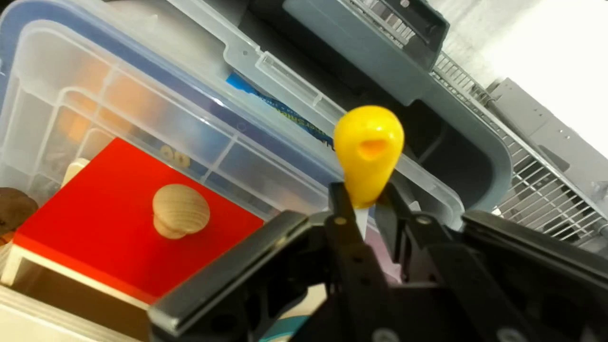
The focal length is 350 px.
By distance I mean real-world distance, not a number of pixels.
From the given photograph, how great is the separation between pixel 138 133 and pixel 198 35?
9.9 cm

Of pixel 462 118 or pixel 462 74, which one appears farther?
pixel 462 74

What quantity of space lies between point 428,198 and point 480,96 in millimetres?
1057

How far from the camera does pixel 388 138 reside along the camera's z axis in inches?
5.53

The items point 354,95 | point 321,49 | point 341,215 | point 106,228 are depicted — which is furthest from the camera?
point 354,95

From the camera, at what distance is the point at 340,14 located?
250 mm

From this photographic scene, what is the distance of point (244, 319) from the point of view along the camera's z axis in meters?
0.09

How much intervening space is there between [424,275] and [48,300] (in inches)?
7.33

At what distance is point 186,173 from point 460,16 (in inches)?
48.17

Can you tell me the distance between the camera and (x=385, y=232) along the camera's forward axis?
0.483ft

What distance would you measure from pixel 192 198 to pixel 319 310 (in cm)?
12.9

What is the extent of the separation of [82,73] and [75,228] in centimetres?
10.2

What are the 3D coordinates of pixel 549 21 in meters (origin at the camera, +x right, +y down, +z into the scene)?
(0.801, -0.486, 1.135)

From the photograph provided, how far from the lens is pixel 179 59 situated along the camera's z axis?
22.2 centimetres

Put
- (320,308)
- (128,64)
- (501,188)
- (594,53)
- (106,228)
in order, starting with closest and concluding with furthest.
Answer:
(320,308), (106,228), (128,64), (501,188), (594,53)

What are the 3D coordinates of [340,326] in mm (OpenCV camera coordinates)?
(9, 36, 81)

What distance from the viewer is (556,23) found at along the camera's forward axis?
1.13 m

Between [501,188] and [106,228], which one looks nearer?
[106,228]

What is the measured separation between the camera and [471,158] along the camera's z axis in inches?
13.90

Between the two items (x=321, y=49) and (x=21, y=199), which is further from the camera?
(x=321, y=49)

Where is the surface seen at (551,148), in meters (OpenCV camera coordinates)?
(0.636, -0.056, 0.892)

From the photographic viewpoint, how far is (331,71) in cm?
49.0

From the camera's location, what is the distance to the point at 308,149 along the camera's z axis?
24.7 centimetres
